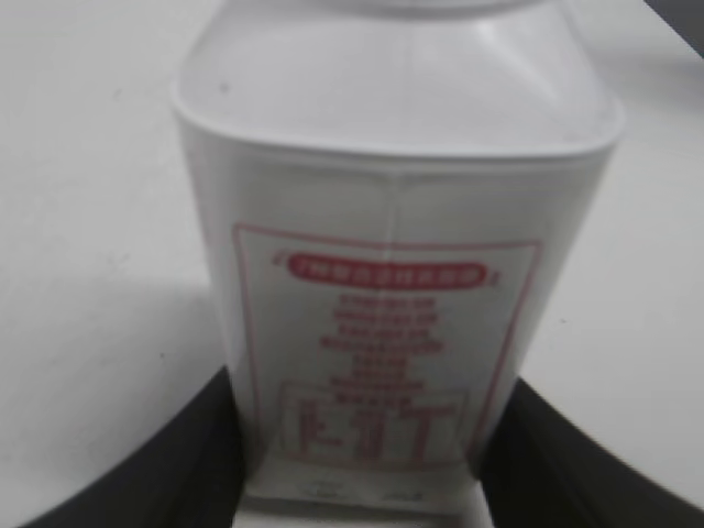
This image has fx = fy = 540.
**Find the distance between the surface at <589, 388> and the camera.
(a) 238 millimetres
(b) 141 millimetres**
b

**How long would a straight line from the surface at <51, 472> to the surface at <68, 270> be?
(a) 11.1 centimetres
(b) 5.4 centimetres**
b

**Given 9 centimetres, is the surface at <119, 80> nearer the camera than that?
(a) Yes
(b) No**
b

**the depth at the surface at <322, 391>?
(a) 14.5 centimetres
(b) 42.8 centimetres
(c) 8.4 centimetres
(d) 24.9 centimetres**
c

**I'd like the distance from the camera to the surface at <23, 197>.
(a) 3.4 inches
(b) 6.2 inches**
b

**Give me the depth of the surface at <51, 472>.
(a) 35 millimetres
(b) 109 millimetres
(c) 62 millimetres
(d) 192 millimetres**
b

